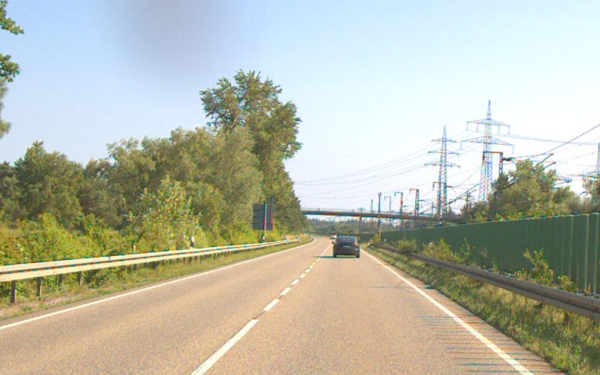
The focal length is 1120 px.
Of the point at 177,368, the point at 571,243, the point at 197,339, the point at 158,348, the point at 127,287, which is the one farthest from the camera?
the point at 127,287

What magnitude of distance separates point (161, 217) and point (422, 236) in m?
12.8

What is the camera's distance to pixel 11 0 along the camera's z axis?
74.9 ft

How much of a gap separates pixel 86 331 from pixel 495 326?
22.7 feet

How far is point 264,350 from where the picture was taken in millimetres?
14662

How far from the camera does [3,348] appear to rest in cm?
1476

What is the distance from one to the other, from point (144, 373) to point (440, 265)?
31.1 m

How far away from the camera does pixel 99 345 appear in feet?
49.8

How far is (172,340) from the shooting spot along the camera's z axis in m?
16.2

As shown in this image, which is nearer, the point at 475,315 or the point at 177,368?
the point at 177,368

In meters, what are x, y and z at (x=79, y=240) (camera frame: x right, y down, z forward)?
(-7.19, 1.66, 37.21)

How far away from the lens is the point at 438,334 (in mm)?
17484

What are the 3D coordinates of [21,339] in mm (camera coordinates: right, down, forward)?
(-3904, 2040, 16021)

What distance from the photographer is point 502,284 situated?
2550cm

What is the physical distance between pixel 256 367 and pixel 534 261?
465 inches

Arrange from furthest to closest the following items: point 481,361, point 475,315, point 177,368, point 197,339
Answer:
1. point 475,315
2. point 197,339
3. point 481,361
4. point 177,368

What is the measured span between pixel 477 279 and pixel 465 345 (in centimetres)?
1562

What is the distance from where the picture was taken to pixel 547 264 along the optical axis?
20.1 metres

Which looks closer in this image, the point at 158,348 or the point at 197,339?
the point at 158,348

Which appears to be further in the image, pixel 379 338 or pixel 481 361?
pixel 379 338

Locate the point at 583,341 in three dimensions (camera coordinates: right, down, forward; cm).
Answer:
(366, 190, 1423)

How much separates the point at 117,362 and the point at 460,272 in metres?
23.2

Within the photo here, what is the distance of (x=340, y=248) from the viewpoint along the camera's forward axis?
75563 mm
